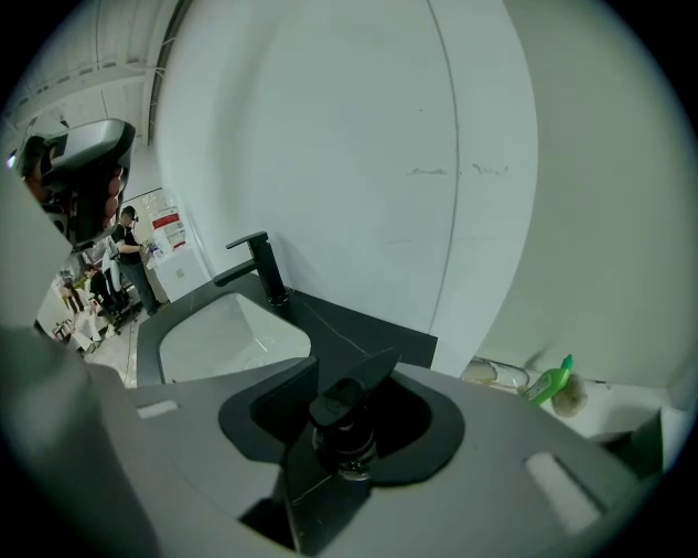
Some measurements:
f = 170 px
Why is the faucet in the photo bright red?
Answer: It isn't red; the faucet is black.
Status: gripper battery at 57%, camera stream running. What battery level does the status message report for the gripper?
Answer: The gripper battery is at 57%.
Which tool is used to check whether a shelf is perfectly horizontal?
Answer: A spirit level
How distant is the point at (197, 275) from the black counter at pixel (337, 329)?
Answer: 53.8 in or so.
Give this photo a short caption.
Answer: Gripper view of a sink corner
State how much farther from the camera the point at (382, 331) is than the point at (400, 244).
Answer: 2.9 in behind.
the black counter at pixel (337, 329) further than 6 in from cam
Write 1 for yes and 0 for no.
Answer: 1
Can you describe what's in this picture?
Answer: A fisheye view past a dark gripper shows a white sink with a black faucet set in a dark counter, a green bottle off to the right, and people in the background on the left.
